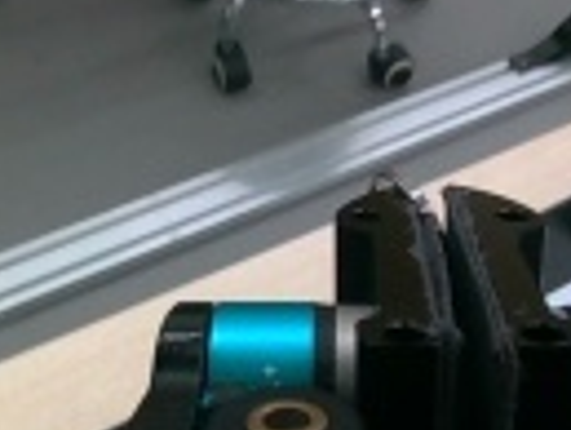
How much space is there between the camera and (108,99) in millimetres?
1358

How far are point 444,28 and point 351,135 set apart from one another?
0.285 m

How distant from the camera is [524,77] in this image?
1406mm

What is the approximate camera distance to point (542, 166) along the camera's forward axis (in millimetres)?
454

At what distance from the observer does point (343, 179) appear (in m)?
1.279

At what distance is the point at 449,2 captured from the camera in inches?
60.08

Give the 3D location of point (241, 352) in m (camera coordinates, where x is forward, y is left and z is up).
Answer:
(0.086, 0.004, -0.012)

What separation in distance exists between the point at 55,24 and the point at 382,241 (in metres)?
1.430

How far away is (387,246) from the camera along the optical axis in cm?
9.7

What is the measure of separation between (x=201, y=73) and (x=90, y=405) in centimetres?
107.8

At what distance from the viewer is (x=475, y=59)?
1.439 meters

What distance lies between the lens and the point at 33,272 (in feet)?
3.806

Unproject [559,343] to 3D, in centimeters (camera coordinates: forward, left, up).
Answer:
(7.8, -2.3, -1.1)

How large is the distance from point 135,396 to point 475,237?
28.5 centimetres

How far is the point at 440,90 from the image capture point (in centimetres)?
138.2

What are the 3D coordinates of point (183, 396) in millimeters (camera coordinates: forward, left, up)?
(83, 9, -16)

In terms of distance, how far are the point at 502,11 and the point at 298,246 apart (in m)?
1.201
